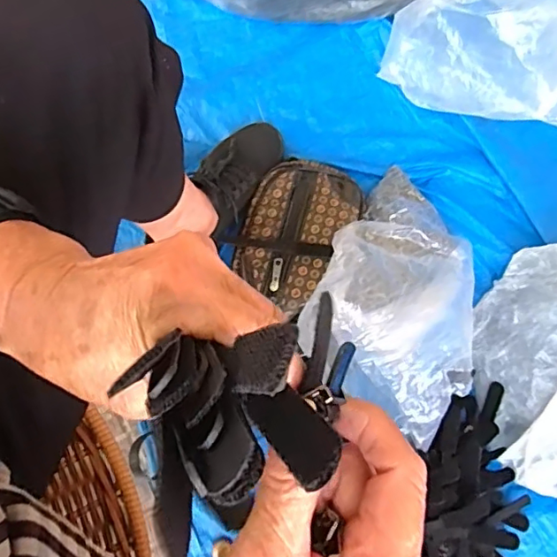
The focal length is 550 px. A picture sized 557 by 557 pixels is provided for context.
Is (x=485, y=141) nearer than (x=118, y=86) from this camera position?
No

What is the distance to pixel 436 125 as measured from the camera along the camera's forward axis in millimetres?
753

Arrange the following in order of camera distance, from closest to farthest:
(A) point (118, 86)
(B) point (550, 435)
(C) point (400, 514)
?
(C) point (400, 514) < (A) point (118, 86) < (B) point (550, 435)

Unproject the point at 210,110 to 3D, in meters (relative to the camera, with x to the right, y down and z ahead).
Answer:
(-0.094, -0.241, 0.762)

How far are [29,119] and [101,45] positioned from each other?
66 millimetres

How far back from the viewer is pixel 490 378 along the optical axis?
668 millimetres

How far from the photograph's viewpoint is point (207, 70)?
77.0cm

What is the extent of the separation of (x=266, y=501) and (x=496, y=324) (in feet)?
1.78

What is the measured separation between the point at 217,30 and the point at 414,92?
0.30 metres

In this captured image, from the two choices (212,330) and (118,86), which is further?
(118,86)

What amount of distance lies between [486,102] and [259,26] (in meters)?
0.34

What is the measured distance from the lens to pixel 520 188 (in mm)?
726

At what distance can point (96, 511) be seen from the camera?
17.54 inches

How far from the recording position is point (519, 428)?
2.124 feet

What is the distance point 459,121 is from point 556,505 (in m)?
0.49

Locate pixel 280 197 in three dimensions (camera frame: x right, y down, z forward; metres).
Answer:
(0.004, -0.105, 0.689)

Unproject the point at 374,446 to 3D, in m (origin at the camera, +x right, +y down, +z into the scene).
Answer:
(0.036, 0.061, 0.213)

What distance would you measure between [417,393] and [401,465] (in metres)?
0.40

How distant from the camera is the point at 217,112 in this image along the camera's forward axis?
2.510 ft

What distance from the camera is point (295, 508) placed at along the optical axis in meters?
0.20

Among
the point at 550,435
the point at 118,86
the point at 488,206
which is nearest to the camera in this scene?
the point at 118,86

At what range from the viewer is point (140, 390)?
0.21m

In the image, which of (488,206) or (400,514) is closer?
(400,514)
